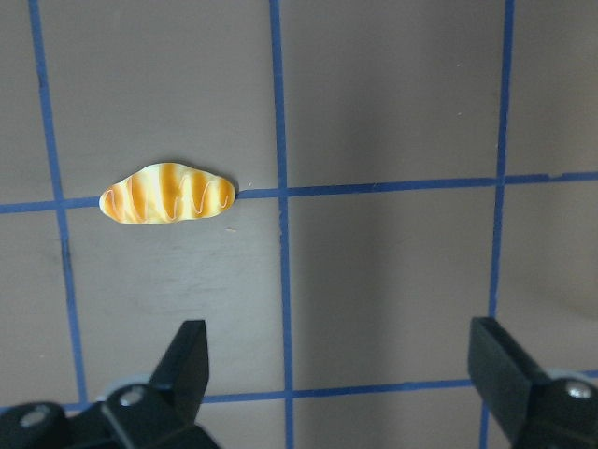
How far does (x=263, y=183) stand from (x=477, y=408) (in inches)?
14.87

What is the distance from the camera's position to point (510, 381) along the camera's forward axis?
0.116 metres

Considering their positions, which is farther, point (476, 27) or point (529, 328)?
point (529, 328)

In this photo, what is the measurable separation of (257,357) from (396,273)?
7.45 inches

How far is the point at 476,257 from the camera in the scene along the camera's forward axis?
0.501 metres

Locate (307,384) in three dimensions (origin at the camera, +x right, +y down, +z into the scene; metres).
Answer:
(0.001, 0.193, 0.521)

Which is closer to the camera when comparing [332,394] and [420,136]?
[420,136]

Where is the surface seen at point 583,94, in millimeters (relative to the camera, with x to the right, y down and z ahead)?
(299, -140, 471)

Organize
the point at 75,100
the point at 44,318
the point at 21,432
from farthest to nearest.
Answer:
1. the point at 44,318
2. the point at 75,100
3. the point at 21,432

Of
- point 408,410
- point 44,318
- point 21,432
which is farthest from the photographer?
point 408,410

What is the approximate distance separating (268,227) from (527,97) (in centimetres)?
31.3

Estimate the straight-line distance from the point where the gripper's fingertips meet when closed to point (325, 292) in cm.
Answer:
34.4

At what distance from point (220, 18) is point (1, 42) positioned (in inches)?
8.70

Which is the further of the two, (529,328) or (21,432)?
(529,328)

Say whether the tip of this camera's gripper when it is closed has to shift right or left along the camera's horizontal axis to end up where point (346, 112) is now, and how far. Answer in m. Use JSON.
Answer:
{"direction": "right", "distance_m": 0.030}

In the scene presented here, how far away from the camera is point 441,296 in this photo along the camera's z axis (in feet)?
1.665

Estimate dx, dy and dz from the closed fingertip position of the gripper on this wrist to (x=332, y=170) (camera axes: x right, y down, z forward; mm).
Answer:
(16, -96, 316)

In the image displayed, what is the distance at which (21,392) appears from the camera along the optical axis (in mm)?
506

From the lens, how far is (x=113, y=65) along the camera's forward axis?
445 mm

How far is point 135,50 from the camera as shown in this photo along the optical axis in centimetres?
44.4

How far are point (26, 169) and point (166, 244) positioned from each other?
164 mm

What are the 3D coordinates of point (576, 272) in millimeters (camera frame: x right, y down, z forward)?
(315, 58, 509)

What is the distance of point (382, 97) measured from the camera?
0.463m

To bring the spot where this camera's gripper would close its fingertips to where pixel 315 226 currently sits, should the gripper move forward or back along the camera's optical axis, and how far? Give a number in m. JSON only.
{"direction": "forward", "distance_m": 0.327}

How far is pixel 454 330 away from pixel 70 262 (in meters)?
0.444

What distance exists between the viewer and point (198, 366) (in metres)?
0.132

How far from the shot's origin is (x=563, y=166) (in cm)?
48.5
